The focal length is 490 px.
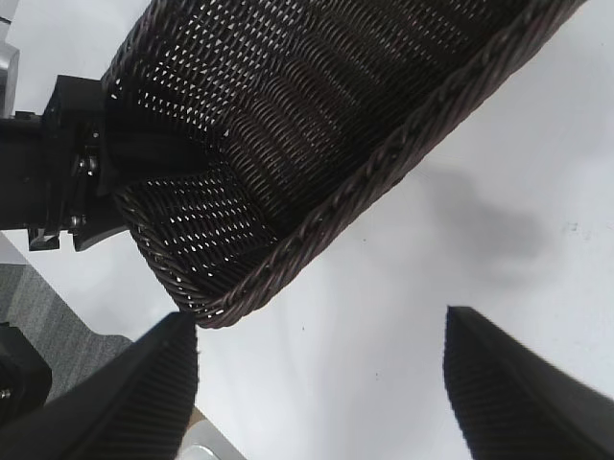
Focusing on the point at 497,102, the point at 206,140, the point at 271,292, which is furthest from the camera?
the point at 206,140

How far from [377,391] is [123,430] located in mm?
250

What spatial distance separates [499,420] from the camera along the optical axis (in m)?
0.090

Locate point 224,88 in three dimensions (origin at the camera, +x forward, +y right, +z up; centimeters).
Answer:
(38.2, -6.7, 10.1)

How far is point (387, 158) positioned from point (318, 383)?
7.00 inches

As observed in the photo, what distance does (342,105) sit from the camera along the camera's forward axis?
34.8 cm

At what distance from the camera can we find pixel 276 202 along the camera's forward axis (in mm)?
360

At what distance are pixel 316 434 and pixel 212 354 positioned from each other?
0.102 m

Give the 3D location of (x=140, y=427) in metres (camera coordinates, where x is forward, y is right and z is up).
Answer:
(0.090, -0.031, -0.038)

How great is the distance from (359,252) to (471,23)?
0.538 feet

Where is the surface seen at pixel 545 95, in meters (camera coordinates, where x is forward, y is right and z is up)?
(0.293, 0.139, 0.073)

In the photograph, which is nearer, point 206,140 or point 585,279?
point 585,279

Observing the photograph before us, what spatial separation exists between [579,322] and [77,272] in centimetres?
41.8

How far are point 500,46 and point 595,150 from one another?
0.360 feet

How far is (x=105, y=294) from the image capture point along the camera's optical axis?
446 millimetres

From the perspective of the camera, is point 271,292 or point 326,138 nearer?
point 271,292

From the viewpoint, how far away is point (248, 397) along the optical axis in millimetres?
355

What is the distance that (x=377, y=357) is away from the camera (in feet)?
1.025

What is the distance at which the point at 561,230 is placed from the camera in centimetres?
27.5

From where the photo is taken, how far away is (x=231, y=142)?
15.45 inches

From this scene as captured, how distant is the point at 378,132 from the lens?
33.0cm

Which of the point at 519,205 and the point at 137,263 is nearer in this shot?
the point at 519,205

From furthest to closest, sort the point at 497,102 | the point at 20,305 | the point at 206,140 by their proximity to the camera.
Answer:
the point at 20,305, the point at 206,140, the point at 497,102
